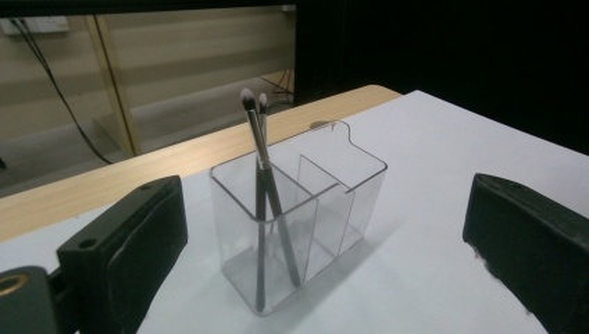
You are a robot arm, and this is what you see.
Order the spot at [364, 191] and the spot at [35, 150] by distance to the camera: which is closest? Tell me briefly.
Looks like the spot at [364, 191].
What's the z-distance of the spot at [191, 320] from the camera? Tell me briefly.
21.3 cm, roughly.
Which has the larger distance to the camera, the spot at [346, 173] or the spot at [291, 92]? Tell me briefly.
The spot at [291, 92], I'd say.
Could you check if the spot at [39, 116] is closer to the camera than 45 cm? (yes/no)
No
